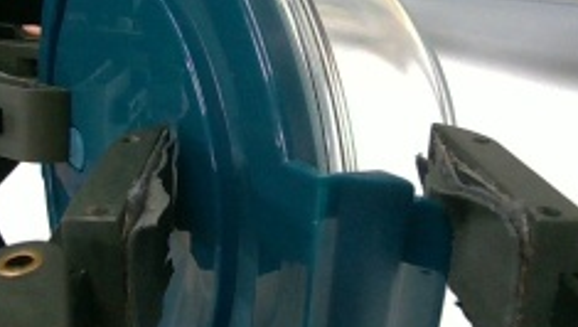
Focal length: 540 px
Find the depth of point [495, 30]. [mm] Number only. 280
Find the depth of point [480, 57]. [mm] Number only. 276
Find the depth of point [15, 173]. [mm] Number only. 456
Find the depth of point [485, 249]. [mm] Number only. 79
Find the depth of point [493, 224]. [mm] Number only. 78
